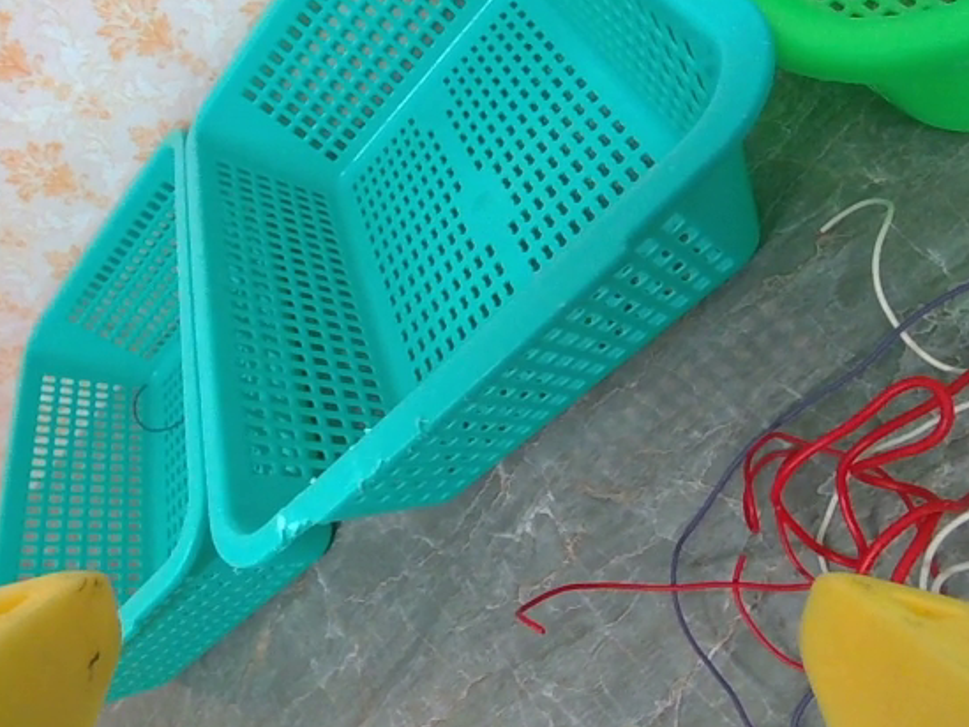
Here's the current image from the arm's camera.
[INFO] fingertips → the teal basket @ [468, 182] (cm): 33.5
